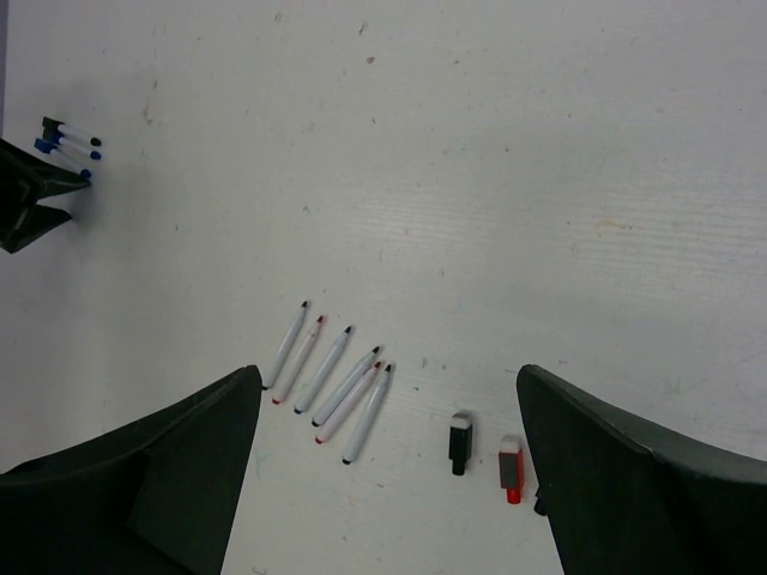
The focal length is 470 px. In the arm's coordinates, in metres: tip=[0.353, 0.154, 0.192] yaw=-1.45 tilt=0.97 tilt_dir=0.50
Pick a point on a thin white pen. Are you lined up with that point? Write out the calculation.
Thin white pen: pixel (305, 401)
Going straight down, the gripper lands at: (520, 322)
Gap right in the picture: about -0.173 m
Gap up in the picture: about -0.069 m
Picture right, in the arm's axes = (cos(yaw), sin(yaw)) = (cos(-1.45), sin(-1.45)) = (0.121, -0.993)
Picture up, in the arm's axes = (-sin(yaw), cos(yaw)) = (0.993, 0.121)
Move = gap right * picture right + gap up * picture up = -0.173 * (0.121, -0.993) + (-0.069) * (0.993, 0.121) = (-0.089, 0.163) m
Goal = tip + move = (0.353, 0.154) + (-0.089, 0.163) = (0.264, 0.317) m
Distance to move = sqrt((-0.089)^2 + 0.163^2) = 0.186 m
Lined up (within 0.02 m)? 0.186 >= 0.02, so no
